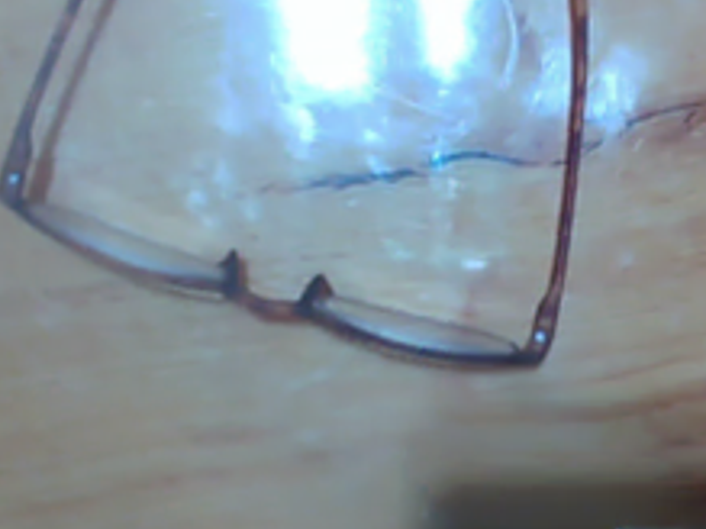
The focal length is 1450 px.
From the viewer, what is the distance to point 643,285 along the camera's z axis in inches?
13.92

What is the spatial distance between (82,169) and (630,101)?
0.135 meters

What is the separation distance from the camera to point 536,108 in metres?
0.353

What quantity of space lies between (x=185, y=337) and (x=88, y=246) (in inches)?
1.28

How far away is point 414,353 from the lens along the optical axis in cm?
35.7

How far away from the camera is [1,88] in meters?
0.361

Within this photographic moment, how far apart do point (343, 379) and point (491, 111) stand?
0.075m

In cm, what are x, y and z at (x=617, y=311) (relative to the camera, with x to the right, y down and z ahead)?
(6.5, 1.1, 35.4)

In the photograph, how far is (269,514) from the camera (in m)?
0.361

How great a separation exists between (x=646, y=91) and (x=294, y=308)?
0.101 meters

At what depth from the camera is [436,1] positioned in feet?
1.160

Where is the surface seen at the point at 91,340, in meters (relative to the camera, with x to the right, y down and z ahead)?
(-0.064, 0.019, 0.362)

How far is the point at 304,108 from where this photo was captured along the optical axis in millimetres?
357

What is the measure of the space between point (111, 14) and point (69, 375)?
89 mm

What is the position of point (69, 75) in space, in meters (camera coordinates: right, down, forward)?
(-0.069, -0.046, 0.360)

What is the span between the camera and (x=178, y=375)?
0.361 m

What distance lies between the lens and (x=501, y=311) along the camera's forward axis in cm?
35.6
